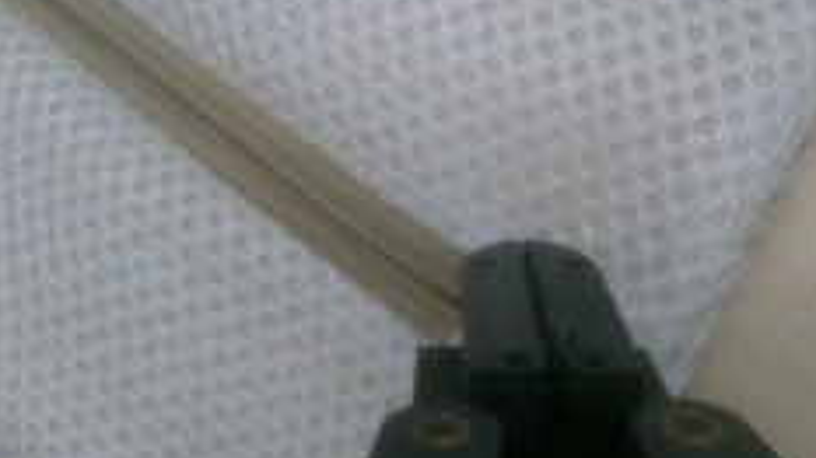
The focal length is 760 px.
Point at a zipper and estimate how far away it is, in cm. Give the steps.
Location: (152, 99)
Edges: (123, 96), (166, 40)
Apparent size = sqrt((166 - 123)^2 + (96 - 40)^2) = 71 px
Physical size: about 1.1 cm
Distance = focal length * physical size / apparent size = 760 * 1.1 / 71 = 11.8 cm
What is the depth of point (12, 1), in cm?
12.4
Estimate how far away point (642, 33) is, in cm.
9.6
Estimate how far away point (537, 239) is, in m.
0.098
